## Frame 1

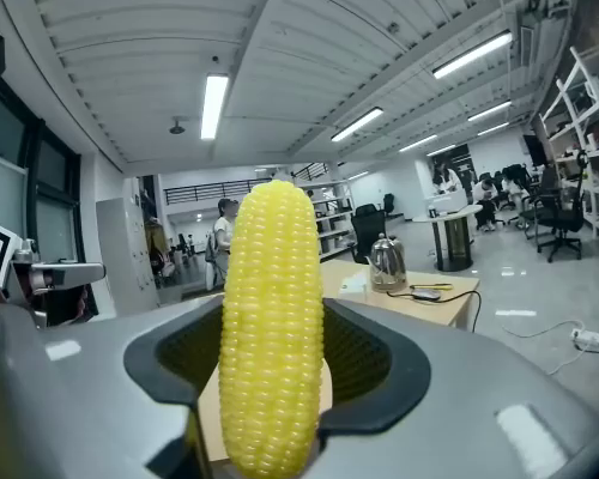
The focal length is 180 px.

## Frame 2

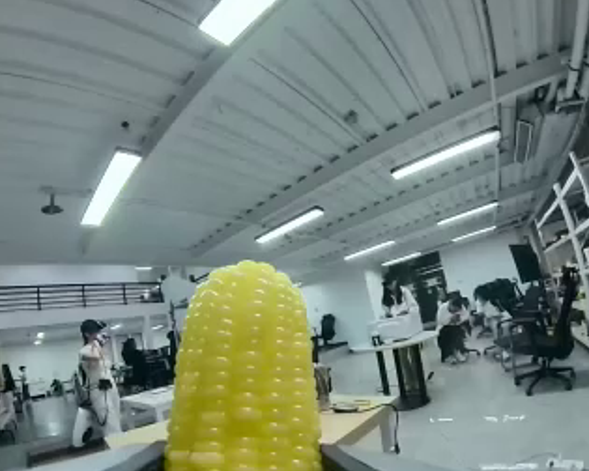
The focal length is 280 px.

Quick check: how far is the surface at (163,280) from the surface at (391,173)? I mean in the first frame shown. 20.8 ft.
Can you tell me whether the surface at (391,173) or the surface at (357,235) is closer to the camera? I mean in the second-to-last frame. The surface at (357,235).
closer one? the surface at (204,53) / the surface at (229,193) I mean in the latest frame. The surface at (204,53).
